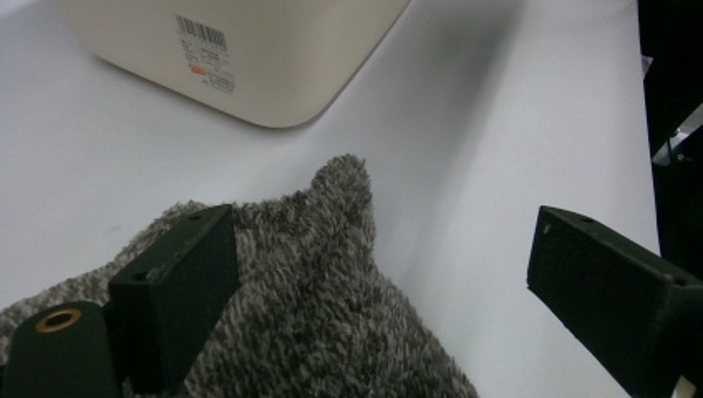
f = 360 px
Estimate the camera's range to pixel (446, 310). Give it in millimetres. The camera is 162 millimetres from pixel (446, 310).
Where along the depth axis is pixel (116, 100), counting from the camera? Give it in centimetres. 21.3 centimetres.
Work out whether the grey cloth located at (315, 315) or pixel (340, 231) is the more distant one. Pixel (340, 231) is further.
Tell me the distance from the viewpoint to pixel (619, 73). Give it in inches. I'd say 11.2 inches.
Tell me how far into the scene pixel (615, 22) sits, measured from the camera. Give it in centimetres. Maybe 32.9 centimetres.
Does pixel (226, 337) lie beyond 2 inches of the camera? yes
